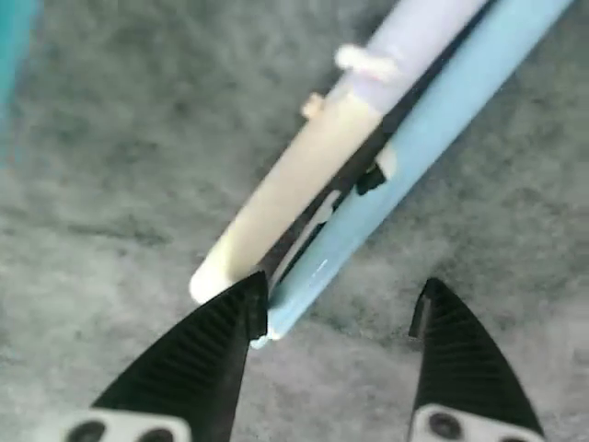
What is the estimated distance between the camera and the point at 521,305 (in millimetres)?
126

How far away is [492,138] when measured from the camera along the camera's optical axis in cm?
9.8

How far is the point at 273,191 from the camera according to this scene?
10.7cm

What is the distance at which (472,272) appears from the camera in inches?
4.72

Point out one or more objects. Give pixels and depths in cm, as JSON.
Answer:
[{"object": "white-and-lavender pen", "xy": [349, 120], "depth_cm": 9.5}, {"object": "light blue pen", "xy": [433, 129], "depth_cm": 9.7}]

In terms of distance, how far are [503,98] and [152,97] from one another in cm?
8.0

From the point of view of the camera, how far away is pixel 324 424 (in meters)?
0.165

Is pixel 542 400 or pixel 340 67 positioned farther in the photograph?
pixel 542 400

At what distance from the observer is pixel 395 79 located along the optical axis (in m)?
0.090

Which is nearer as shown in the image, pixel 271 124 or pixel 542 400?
pixel 271 124

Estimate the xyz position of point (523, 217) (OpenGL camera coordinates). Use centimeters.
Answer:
(6.1, 0.0, -10.9)

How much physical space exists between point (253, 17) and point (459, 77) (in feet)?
0.151

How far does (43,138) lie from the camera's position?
105mm

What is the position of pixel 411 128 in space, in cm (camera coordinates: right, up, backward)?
(2.9, 2.1, -9.8)

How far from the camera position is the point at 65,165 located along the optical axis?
0.358 feet

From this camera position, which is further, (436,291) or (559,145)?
(436,291)

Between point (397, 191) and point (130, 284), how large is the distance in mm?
85

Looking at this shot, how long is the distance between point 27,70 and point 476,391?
12.0cm
